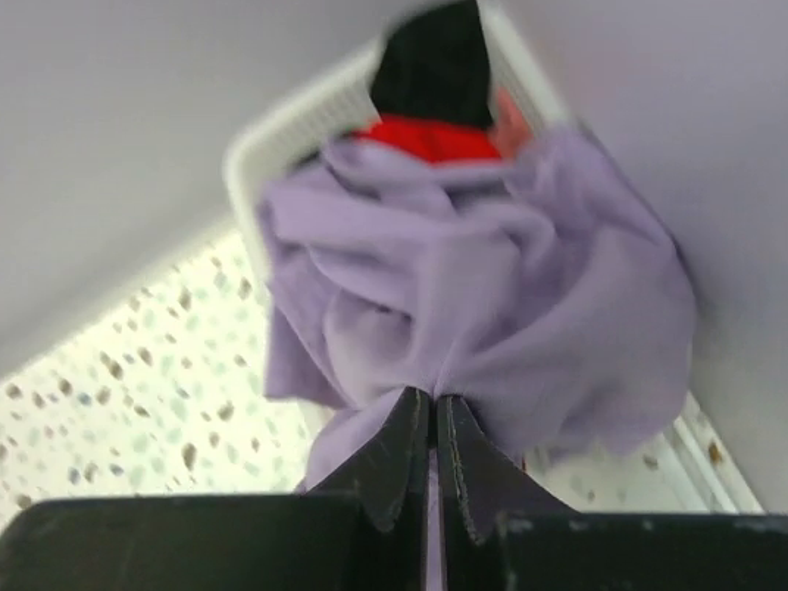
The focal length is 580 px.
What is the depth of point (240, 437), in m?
0.56
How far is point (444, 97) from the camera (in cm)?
46.7
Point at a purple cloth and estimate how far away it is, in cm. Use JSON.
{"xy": [425, 240], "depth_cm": 31.8}
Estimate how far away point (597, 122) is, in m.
0.36
